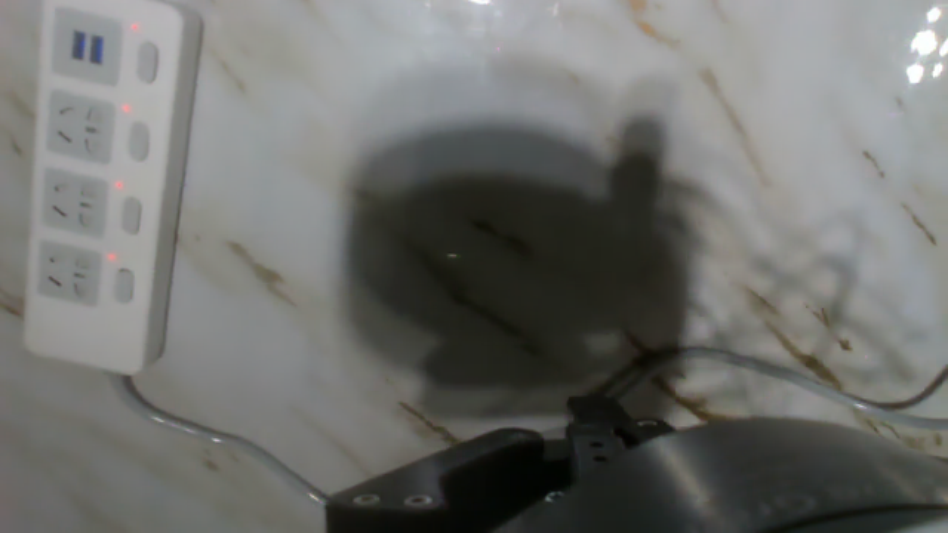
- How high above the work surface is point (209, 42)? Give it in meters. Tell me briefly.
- It's 0.000 m up.
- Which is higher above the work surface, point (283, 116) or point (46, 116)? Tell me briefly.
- It's point (46, 116).
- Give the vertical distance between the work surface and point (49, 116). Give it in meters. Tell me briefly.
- It's 0.030 m up.
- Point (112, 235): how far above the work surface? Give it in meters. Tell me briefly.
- It's 0.031 m up.
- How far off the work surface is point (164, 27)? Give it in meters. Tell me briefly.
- It's 0.028 m up.
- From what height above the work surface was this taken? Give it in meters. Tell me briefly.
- The camera is at 0.402 m.
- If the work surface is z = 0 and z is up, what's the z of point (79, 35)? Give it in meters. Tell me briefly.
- It's 0.029 m up.
